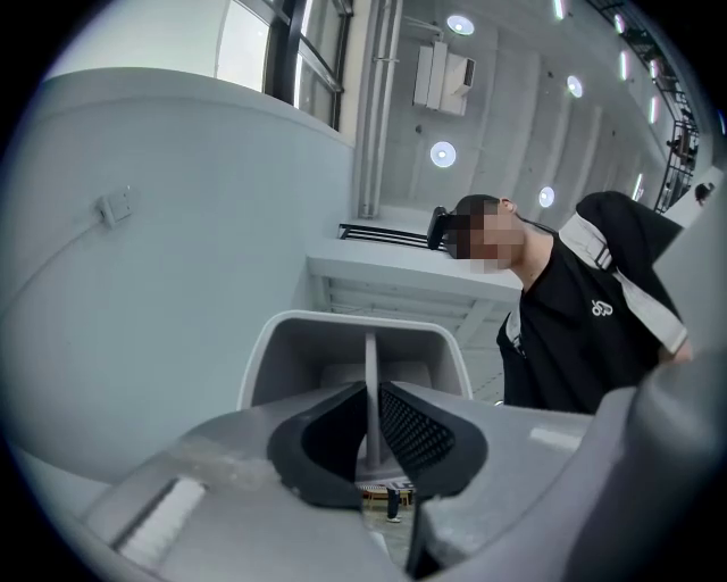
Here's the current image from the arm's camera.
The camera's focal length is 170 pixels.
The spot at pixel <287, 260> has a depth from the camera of 45.7 in.
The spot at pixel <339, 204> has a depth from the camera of 87.1 in.
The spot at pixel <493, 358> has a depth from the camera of 104.0 in.
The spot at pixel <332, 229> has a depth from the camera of 82.2 in.
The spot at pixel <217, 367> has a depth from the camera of 23.2 in.
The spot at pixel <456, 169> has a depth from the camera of 124.5 in.
